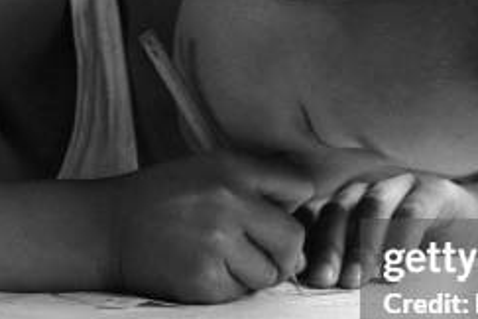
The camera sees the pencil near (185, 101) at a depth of 1.31 m.
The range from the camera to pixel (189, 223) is 1.23 m.
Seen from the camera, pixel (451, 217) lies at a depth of 1.35 m.
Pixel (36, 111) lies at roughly 1.36 m from the camera.
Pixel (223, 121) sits 1.28 m from the camera.
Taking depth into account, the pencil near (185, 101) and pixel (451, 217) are 0.14 m apart.
